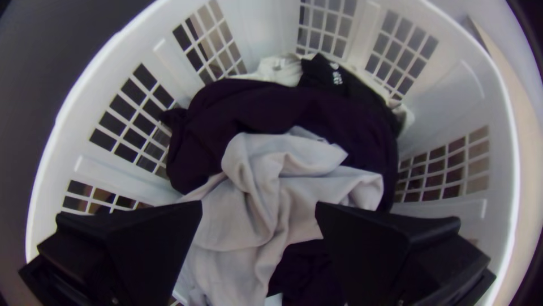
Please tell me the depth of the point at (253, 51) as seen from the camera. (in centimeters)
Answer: 27.7
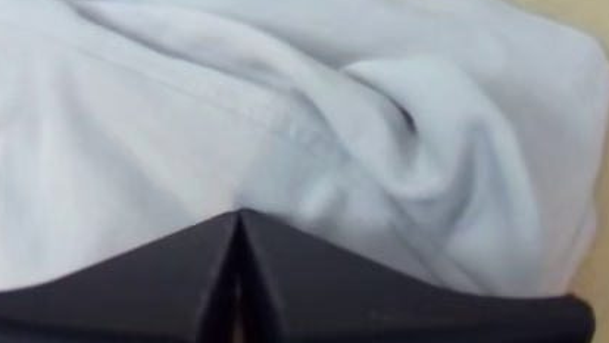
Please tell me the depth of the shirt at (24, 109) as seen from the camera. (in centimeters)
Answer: 12.0
